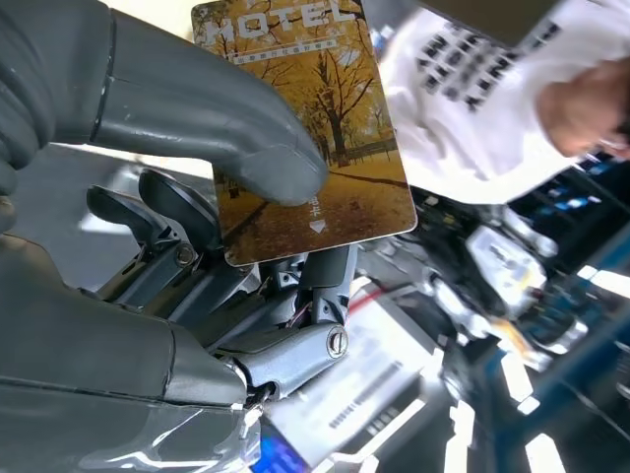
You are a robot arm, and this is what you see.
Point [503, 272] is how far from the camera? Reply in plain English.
About 6.3 ft from the camera.

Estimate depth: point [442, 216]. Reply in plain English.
Roughly 6.9 ft.

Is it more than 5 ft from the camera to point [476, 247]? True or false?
true

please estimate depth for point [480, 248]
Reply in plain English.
That's 6.4 ft.

